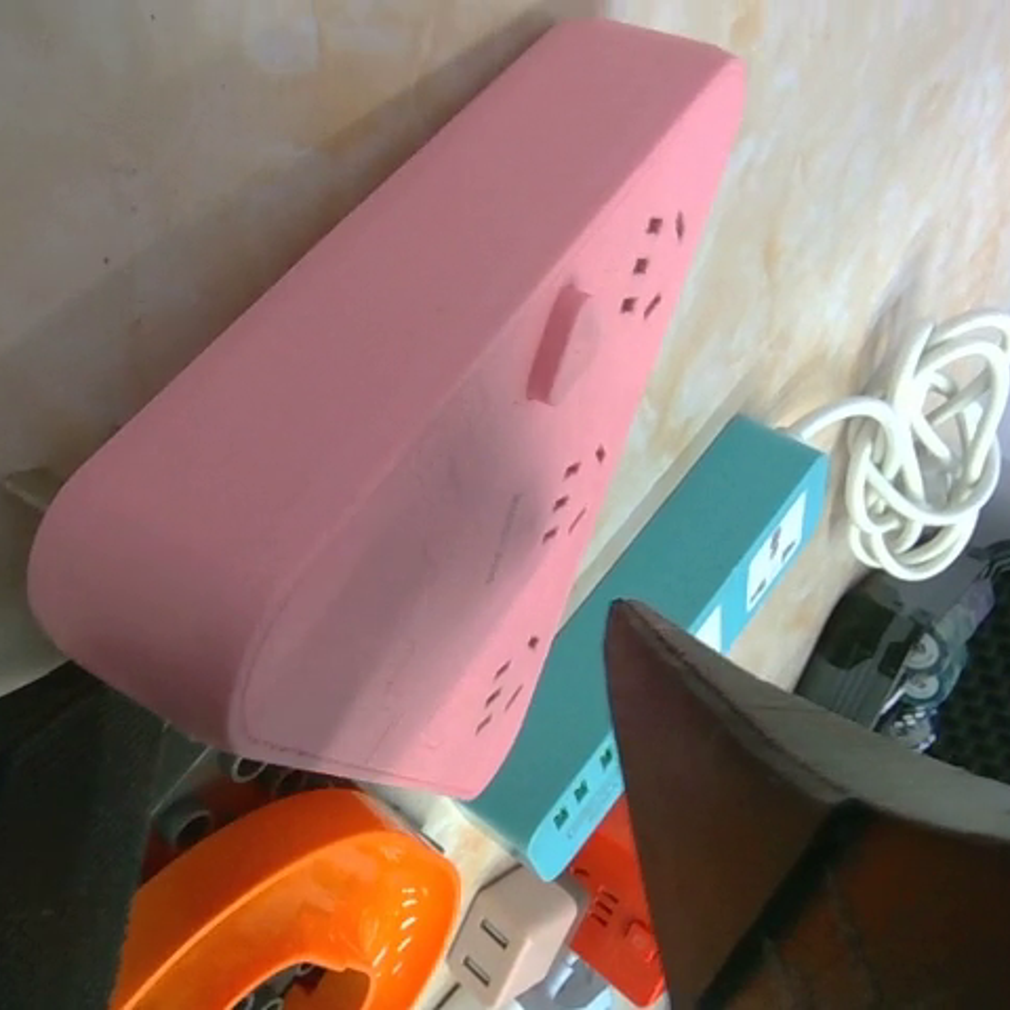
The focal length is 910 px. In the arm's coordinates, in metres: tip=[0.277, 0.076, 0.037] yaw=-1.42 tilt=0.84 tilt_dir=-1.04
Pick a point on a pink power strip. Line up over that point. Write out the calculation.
Pink power strip: at (312, 541)
Spot straight below the gripper: (391, 623)
Error right in the image ≈ -0.034 m
Error up in the image ≈ 0.045 m
Image right, in the arm's axes = (cos(yaw), sin(yaw)) = (cos(-1.42), sin(-1.42)) = (0.150, -0.989)
Image up, in the arm's axes = (-sin(yaw), cos(yaw)) = (0.989, 0.150)
Move = error right * image right + error up * image up = -0.034 * (0.150, -0.989) + 0.045 * (0.989, 0.150) = (0.039, 0.040) m
Target = tip + move = (0.277, 0.076) + (0.039, 0.040) = (0.316, 0.116) m
Length of the move = sqrt(0.039^2 + 0.040^2) = 0.056 m
Lined up before moving (within 0.02 m)? 0.056 >= 0.02, so no
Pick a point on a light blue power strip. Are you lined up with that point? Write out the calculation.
Light blue power strip: at (701, 567)
Spot straight below the gripper: (391, 623)
Error right in the image ≈ 0.140 m
Error up in the image ≈ -0.069 m, after correcting for the viewing angle (in raw pixels, the point is above the landing spot)
Image right, in the arm's axes = (cos(yaw), sin(yaw)) = (cos(-1.42), sin(-1.42)) = (0.150, -0.989)
Image up, in the arm's axes = (-sin(yaw), cos(yaw)) = (0.989, 0.150)
Move = error right * image right + error up * image up = 0.140 * (0.150, -0.989) + (-0.069) * (0.989, 0.150) = (-0.047, -0.149) m
Target = tip + move = (0.277, 0.076) + (-0.047, -0.149) = (0.230, -0.073) m
Length of the move = sqrt((-0.047)^2 + (-0.149)^2) = 0.156 m
Lined up (within 0.02 m)? 0.156 >= 0.02, so no
